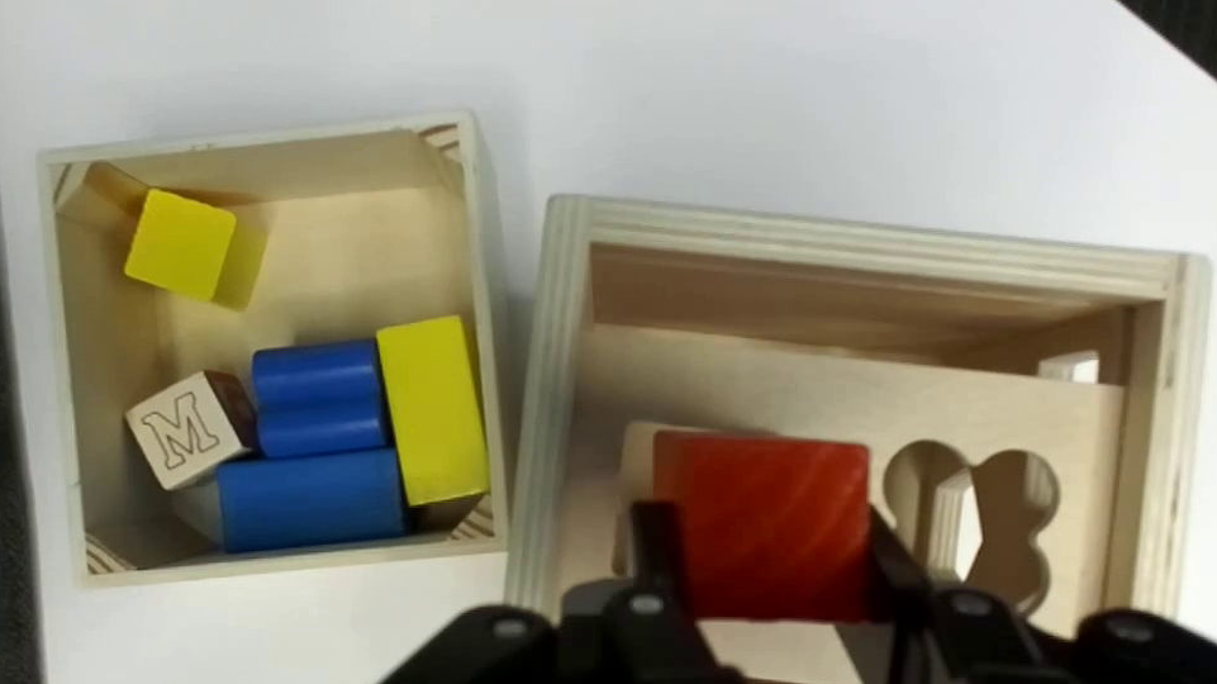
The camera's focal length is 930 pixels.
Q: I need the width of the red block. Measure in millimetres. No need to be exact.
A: ~31 mm
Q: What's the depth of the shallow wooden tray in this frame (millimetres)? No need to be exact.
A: ~278 mm
